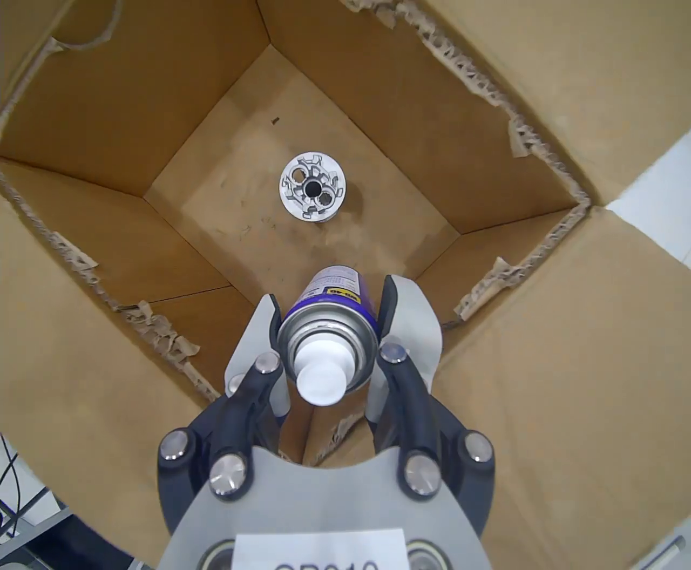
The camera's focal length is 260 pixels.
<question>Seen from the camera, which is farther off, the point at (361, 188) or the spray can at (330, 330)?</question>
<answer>the point at (361, 188)</answer>
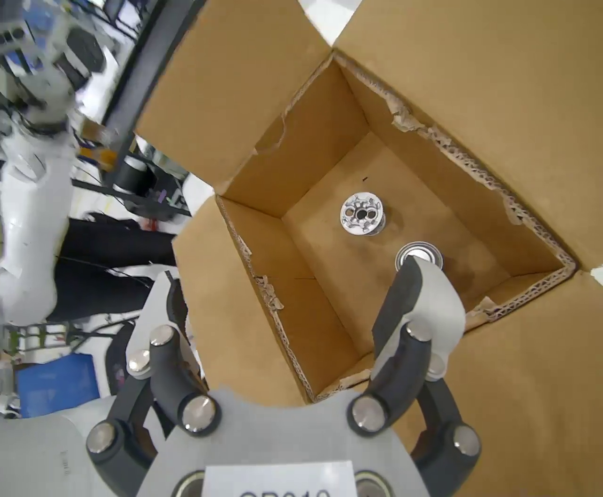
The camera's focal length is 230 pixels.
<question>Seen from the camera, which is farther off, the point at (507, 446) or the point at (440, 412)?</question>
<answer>the point at (507, 446)</answer>
